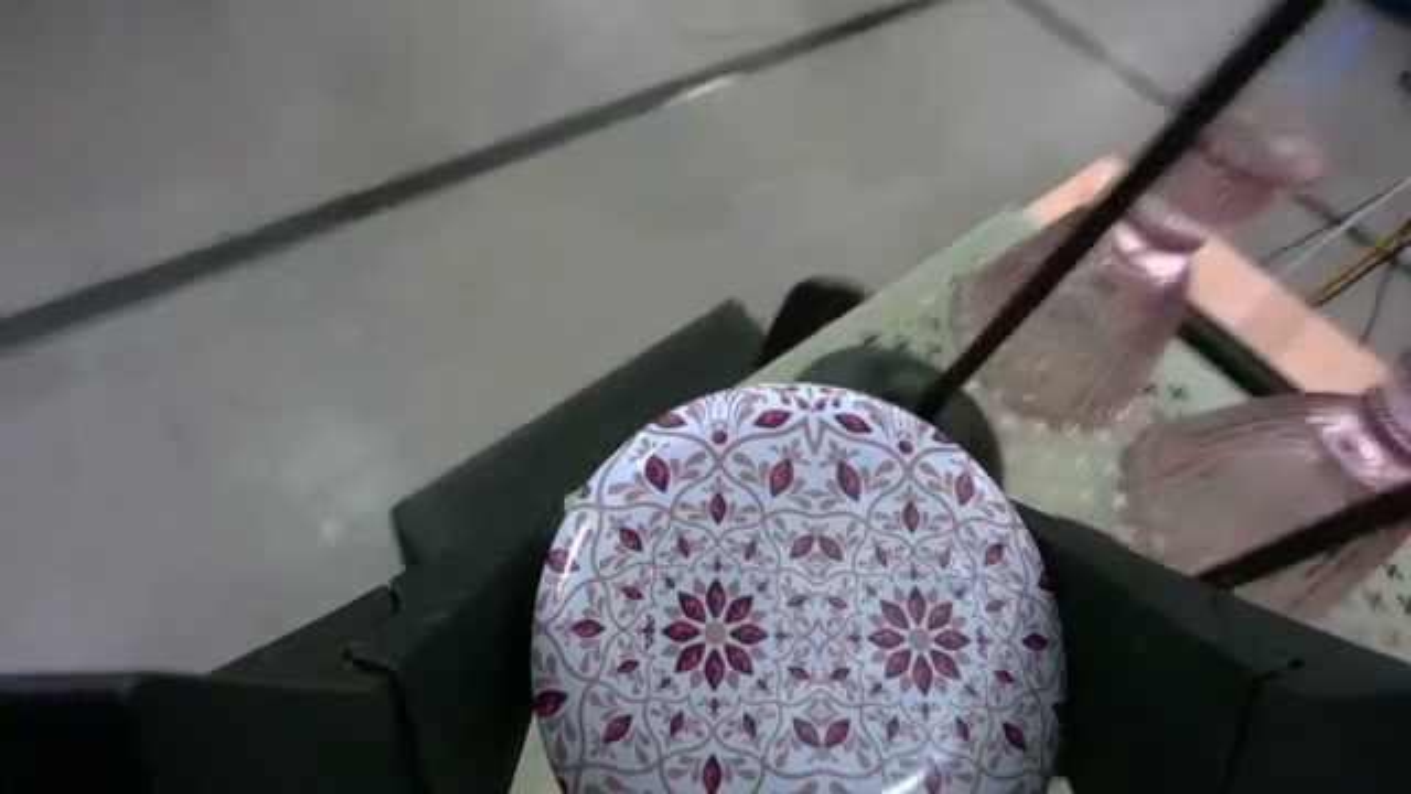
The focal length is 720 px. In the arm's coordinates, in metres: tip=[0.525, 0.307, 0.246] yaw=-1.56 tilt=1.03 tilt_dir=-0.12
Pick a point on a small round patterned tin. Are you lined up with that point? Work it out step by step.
Small round patterned tin: at (799, 596)
Going straight down, the gripper lands at: (777, 527)
Gap right in the picture ≈ -0.004 m
Gap up in the picture ≈ -0.021 m
Picture right, in the arm's axes = (cos(yaw), sin(yaw)) = (cos(-1.56), sin(-1.56)) = (0.011, -1.000)
Picture up, in the arm's axes = (-sin(yaw), cos(yaw)) = (1.000, 0.011)
Move = gap right × picture right + gap up × picture up = -0.004 × (0.011, -1.000) + (-0.021) × (1.000, 0.011) = (-0.021, 0.004) m
Target = tip + move = (0.525, 0.307) + (-0.021, 0.004) = (0.504, 0.311) m
Distance to move = √((-0.021)² + 0.004²) = 0.021 m
Lined up (within 0.02 m)? 0.021 ≥ 0.02, so no
